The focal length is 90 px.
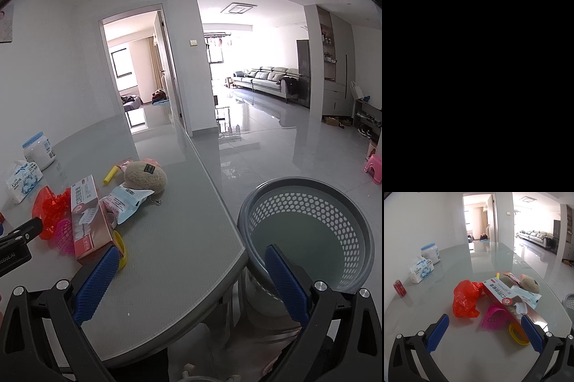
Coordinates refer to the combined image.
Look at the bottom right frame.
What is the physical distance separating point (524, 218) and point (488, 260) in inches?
259.36

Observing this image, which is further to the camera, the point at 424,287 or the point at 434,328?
the point at 424,287

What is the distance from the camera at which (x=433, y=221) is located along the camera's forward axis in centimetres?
93.3

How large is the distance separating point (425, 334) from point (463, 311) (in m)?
0.143

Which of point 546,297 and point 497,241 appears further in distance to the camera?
point 497,241

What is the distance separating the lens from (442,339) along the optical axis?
0.195 meters

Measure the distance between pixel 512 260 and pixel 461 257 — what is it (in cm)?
36.8

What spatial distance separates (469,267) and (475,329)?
1.159 ft

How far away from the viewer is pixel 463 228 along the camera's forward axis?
1.876 m

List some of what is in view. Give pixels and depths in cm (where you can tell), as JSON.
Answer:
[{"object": "pink mesh cup", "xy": [494, 318]}, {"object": "long toothpaste box", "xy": [505, 298], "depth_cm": 21.0}, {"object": "tissue pack", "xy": [421, 270], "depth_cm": 44.6}, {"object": "grey table", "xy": [463, 349], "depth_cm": 17.2}, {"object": "yellow ring", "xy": [516, 334]}, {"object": "red can", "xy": [399, 288]}]

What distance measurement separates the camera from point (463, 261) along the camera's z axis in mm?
588

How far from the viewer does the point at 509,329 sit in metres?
0.184

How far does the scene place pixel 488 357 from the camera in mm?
151

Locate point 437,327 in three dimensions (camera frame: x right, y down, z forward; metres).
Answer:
(-0.044, 0.043, 0.081)

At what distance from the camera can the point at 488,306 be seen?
0.270 metres

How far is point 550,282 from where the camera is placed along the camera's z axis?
1.436 m

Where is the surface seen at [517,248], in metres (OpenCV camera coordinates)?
(1.605, -1.675, 3.321)

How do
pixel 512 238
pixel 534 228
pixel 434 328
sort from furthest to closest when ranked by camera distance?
pixel 534 228, pixel 512 238, pixel 434 328
